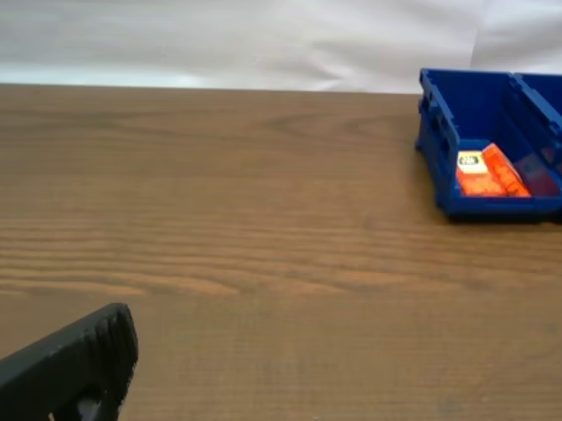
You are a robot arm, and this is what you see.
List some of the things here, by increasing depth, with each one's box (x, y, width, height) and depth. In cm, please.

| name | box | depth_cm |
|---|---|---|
| orange snack packet | [457, 151, 50, 45] | 40.8 |
| orange snack packet | [482, 144, 50, 54] | 41.9 |

